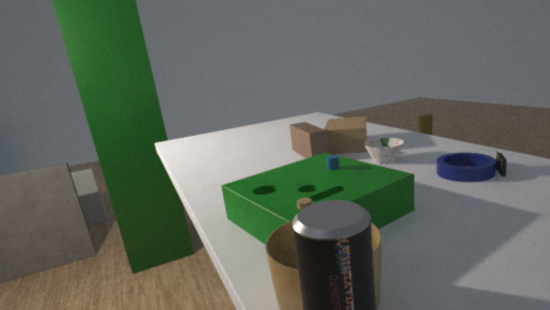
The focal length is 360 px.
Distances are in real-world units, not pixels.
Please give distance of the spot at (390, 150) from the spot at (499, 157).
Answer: ~8 inches
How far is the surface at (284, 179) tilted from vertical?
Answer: ~90 deg
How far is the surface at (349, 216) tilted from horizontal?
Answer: ~0 deg
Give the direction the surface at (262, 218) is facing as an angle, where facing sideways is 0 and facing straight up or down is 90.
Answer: ~0 deg
